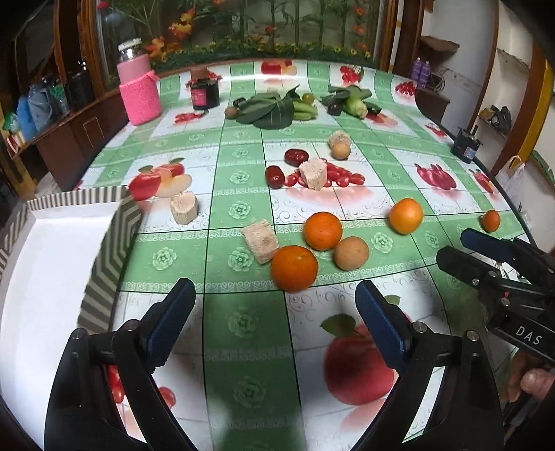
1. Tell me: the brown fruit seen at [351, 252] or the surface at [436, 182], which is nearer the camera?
brown fruit seen at [351, 252]
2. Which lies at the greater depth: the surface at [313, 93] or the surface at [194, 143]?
surface at [313, 93]
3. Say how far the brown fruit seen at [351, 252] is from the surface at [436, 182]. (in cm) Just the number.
22.5
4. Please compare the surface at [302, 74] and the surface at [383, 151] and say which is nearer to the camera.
surface at [383, 151]
